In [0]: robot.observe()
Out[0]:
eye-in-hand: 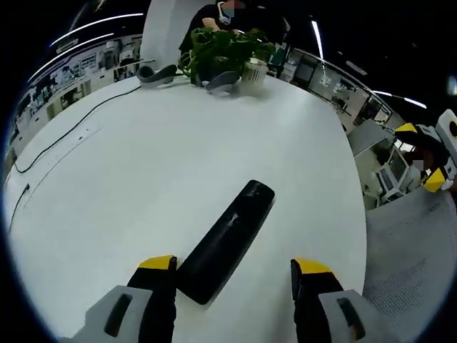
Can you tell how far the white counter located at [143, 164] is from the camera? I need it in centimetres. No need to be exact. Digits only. 18
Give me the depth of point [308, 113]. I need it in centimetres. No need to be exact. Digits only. 53
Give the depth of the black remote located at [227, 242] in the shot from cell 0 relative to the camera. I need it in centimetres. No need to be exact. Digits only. 13
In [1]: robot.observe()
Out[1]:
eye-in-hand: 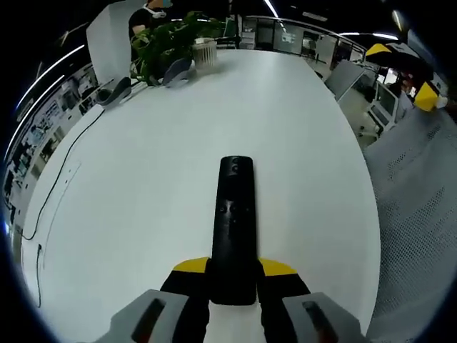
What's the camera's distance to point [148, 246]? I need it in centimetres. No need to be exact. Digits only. 13
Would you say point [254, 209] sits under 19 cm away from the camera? yes
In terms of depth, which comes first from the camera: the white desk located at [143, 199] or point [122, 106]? white desk located at [143, 199]
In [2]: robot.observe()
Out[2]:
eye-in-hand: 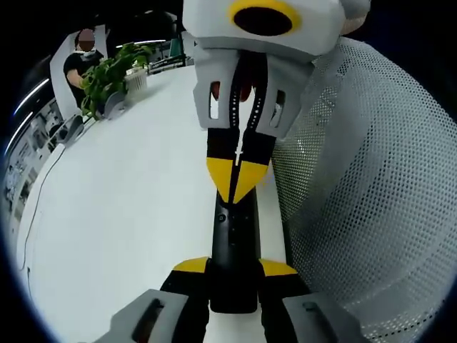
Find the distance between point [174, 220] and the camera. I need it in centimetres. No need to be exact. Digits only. 15
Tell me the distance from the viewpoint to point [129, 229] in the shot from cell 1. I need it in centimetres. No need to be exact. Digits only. 14
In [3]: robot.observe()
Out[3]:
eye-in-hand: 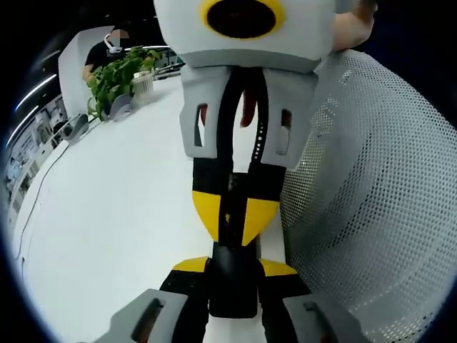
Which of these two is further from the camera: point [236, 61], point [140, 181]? point [140, 181]
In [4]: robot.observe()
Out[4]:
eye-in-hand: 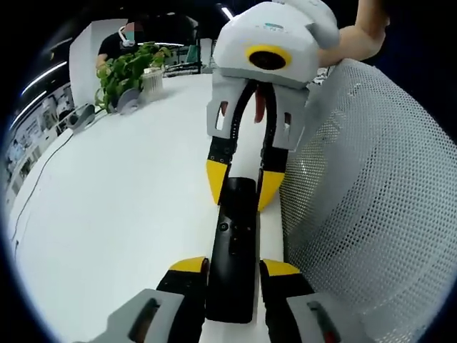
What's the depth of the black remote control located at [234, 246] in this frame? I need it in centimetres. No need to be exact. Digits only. 12
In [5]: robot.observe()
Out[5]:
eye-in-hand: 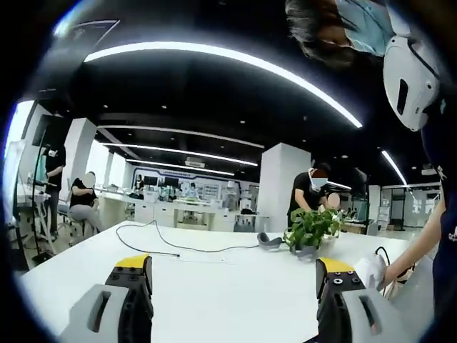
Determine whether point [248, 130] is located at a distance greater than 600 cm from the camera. no
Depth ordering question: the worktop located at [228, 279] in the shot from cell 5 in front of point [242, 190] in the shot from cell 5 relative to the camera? yes
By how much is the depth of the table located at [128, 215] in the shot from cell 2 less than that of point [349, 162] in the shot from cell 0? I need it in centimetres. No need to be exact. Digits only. 19
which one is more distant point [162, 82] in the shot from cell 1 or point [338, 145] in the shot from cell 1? point [162, 82] in the shot from cell 1
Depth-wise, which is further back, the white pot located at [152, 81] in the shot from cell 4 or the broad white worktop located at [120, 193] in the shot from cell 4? white pot
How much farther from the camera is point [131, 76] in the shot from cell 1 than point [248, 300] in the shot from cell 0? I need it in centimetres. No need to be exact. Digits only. 26
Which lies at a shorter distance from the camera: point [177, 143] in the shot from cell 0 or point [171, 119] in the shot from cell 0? point [177, 143] in the shot from cell 0
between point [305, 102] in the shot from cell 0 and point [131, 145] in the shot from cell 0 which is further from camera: point [305, 102] in the shot from cell 0
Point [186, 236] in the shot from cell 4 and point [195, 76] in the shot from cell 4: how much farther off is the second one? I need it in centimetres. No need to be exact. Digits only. 85
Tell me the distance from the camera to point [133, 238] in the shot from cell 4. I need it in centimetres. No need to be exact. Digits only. 13
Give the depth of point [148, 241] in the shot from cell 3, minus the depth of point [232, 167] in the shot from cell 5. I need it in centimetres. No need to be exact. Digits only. -516
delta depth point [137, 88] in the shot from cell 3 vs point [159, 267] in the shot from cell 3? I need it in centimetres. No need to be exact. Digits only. 28
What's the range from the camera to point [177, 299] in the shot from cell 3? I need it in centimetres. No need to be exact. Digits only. 5
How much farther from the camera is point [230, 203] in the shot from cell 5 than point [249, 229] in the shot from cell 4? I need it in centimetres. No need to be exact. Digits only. 341
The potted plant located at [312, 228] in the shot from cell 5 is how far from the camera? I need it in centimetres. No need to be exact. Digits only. 73
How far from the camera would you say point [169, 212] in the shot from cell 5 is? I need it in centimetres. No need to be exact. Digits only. 246
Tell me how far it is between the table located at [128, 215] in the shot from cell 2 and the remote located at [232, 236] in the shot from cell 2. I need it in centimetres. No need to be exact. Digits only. 13
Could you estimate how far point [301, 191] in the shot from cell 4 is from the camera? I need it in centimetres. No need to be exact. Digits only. 18
